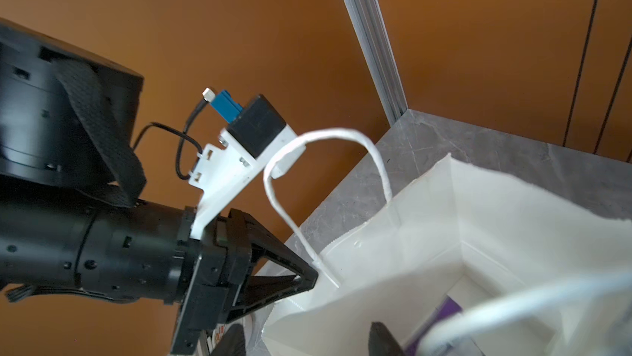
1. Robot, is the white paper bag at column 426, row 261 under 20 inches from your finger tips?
yes
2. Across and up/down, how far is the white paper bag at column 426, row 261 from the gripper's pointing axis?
5.4 inches to the right, then 4.1 inches down
